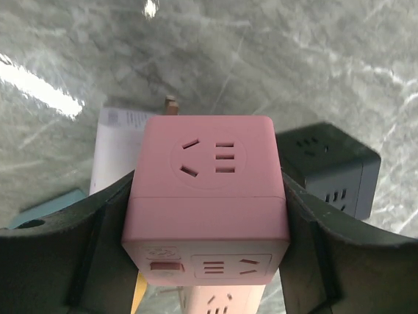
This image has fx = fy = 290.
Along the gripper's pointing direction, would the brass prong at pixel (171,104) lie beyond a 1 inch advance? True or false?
True
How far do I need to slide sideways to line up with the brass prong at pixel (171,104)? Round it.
Left: 1 inch
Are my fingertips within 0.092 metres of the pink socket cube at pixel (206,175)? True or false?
True
